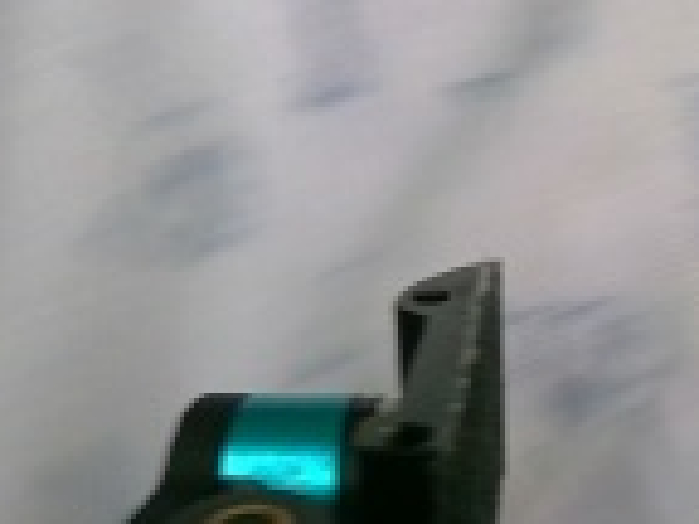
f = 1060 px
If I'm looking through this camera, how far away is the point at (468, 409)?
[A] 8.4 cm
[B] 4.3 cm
A
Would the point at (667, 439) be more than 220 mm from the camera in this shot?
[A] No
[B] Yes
A
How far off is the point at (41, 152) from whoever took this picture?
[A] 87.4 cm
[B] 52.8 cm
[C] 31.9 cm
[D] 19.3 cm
D
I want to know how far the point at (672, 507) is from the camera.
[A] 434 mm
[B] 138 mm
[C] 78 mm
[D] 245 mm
B
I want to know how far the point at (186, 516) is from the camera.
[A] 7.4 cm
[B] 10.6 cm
A
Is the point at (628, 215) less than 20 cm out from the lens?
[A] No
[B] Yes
B
